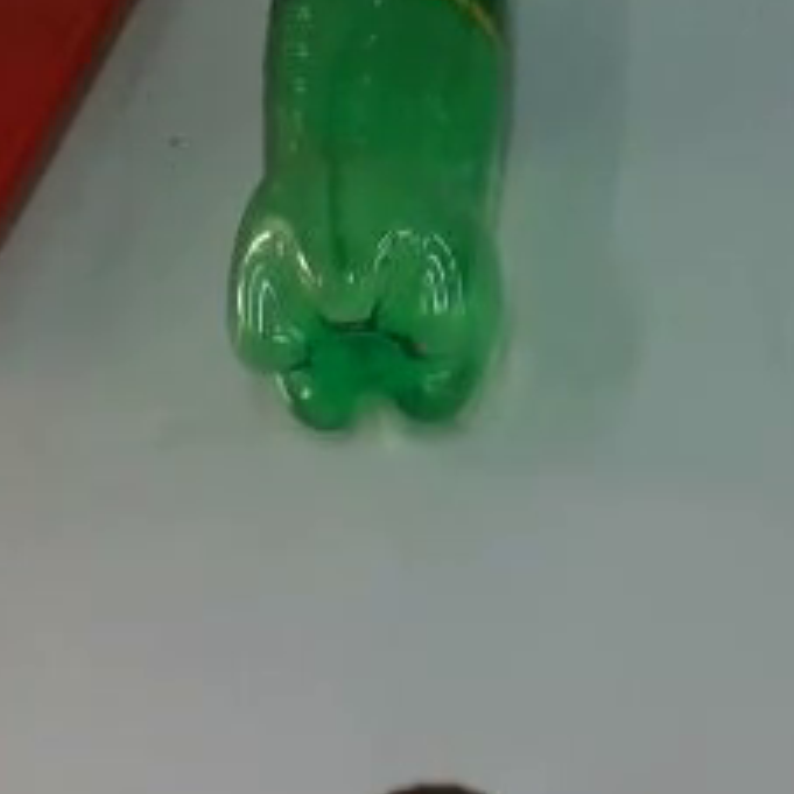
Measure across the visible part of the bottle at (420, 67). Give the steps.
Actual size ≈ 5.7 cm
Edge pixels: (267, 62), (505, 70)
Size in the image = √((505 − 267)² + (70 − 62)²) = 238 px
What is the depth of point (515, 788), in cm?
43.4
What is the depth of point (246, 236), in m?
0.47
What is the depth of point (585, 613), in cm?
46.0
